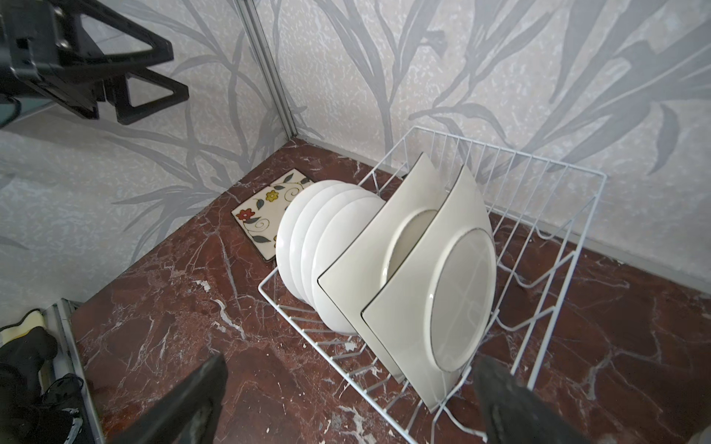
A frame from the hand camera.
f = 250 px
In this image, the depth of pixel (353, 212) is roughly 13.7 in.
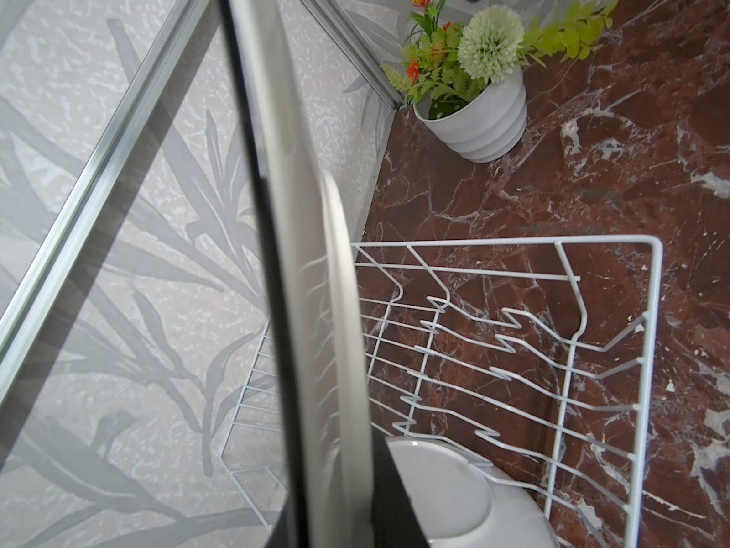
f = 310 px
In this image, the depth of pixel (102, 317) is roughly 14.0 in.
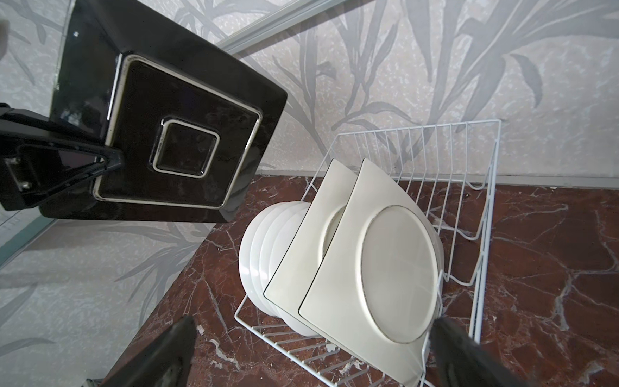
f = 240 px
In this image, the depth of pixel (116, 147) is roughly 9.0 in.
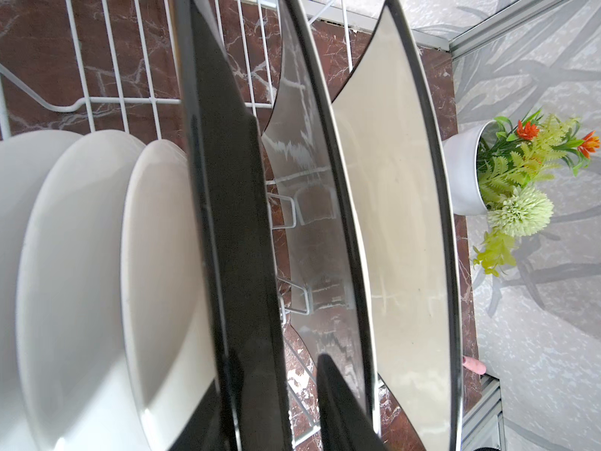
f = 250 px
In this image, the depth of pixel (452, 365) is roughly 4.8 in.
